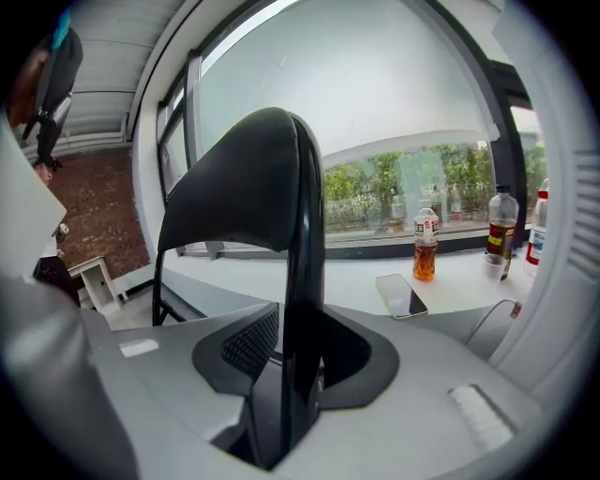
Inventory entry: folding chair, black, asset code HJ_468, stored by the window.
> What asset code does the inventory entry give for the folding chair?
The folding chair's asset code is HJ_468.
> depth from camera for the spot at (361, 279)
In cm, please. Tell me briefly.
Close to 39.0 centimetres.
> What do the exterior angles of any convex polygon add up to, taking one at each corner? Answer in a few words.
360 degrees
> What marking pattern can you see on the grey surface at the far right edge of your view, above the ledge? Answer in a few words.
A row of parallel ridges
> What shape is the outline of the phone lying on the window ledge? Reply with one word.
Rectangular
> Can you estimate how far the point at (344, 194) is from the spot at (361, 279)? In cm, please. Tell me briefly.
35.6 centimetres
> Would the point at (304, 203) be farther from the viewpoint than the point at (307, 112)? Yes or no?
No.
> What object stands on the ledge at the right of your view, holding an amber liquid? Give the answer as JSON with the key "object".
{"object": "bottle"}
